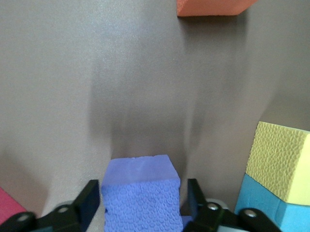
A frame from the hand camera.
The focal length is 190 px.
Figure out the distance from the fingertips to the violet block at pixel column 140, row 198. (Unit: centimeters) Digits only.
3.1

